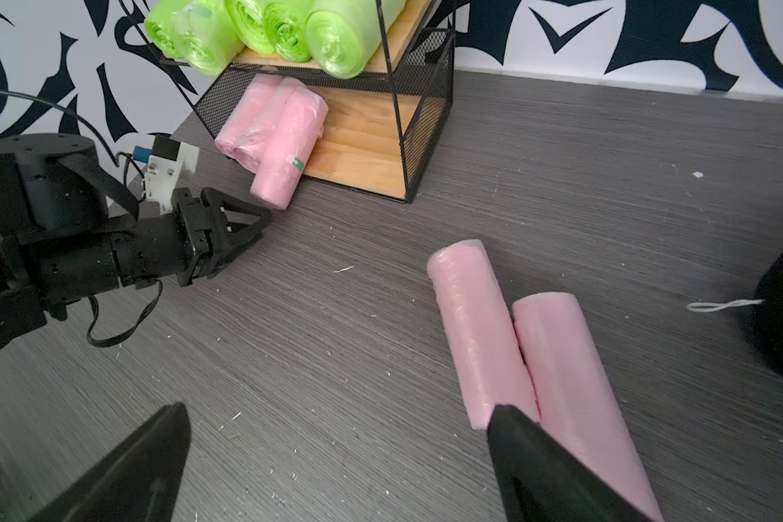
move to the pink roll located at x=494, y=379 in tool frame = right 10.9 cm / down 10.5 cm / forward 10.6 cm
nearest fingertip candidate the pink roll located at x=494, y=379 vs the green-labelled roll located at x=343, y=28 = the pink roll
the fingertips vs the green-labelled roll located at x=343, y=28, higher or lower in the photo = lower
